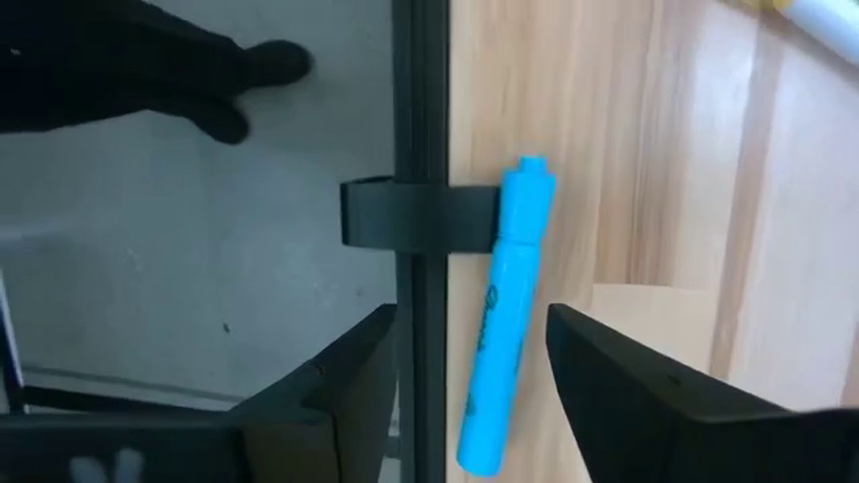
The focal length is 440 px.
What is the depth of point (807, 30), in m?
0.129
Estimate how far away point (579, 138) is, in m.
0.147
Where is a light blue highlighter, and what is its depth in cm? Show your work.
Position in the image: (505, 317)
Opposite edges: (484, 312), (530, 320)
Apparent span = sqrt((530 - 484)^2 + (320 - 312)^2) = 47 px
Real span: about 1.7 cm
Distance = focal length * real span / apparent span = 440 * 1.7 / 47 = 15.9 cm
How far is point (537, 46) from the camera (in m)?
0.144
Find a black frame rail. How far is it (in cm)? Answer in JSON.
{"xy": [419, 134], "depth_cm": 15.7}
